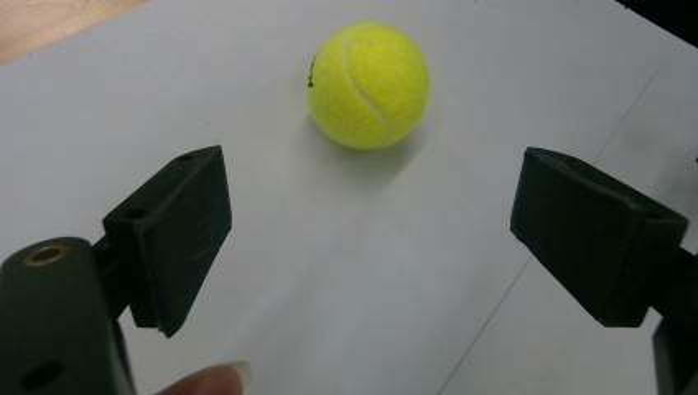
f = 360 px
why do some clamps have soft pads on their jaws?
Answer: soft pads help keep the clamp from denting or scratching what it holds.
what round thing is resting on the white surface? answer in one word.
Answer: ball
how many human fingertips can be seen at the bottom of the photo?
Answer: there is one fingertip.
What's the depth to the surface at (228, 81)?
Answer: From where the picture was taken, the surface at (228, 81) is about 22.8 centimeters away.
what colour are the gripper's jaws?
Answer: black or very dark
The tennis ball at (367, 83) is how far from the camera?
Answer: The tennis ball at (367, 83) lies at roughly 16.9 centimeters from the camera.
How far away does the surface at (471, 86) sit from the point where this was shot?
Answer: Looking through the camera, the surface at (471, 86) is about 25.5 centimeters away.
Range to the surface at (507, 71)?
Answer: The surface at (507, 71) has a depth from the camera of 26.7 centimeters.
